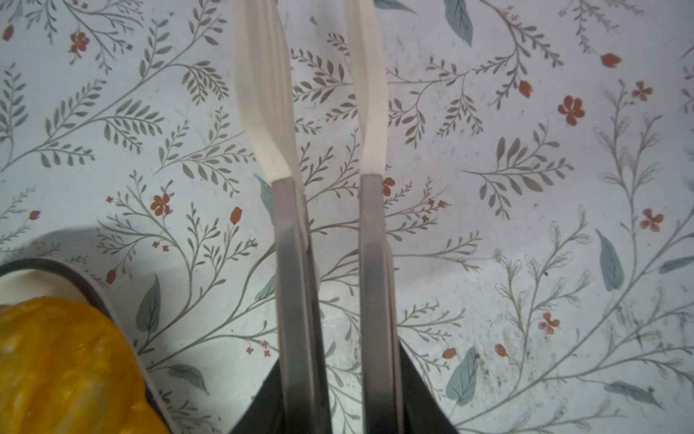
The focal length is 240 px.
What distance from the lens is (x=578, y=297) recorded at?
14.7cm

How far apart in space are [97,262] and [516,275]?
0.26 metres

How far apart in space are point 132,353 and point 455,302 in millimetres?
180

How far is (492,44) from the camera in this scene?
0.16 m

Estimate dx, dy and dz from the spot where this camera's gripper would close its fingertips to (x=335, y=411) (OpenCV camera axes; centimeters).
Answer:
(-0.4, 6.1, 5.0)

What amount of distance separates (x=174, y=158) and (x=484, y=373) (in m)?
0.23

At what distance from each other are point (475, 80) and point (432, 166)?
5.9cm

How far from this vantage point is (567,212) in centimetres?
15.0

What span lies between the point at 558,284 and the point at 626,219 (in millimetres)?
57

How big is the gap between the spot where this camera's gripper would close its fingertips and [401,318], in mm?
65

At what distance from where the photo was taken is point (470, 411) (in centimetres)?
14.4

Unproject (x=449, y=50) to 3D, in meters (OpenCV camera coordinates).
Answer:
(0.067, -0.096, 0.156)

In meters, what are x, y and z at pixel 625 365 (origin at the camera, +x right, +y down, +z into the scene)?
(0.168, 0.087, 0.145)

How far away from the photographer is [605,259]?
0.15 meters

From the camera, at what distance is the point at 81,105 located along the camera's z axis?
0.509ft

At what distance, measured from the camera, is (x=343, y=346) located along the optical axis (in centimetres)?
14.7

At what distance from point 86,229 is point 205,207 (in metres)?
0.07

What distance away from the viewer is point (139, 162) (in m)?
0.15

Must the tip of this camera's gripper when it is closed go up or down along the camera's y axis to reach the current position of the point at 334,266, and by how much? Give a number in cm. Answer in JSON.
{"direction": "up", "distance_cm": 1.9}

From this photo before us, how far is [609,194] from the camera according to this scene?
0.15 metres

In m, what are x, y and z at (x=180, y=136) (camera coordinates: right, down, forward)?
(-0.104, -0.044, 0.154)

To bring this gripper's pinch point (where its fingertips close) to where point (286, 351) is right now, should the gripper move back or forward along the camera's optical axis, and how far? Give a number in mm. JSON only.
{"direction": "back", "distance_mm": 37}
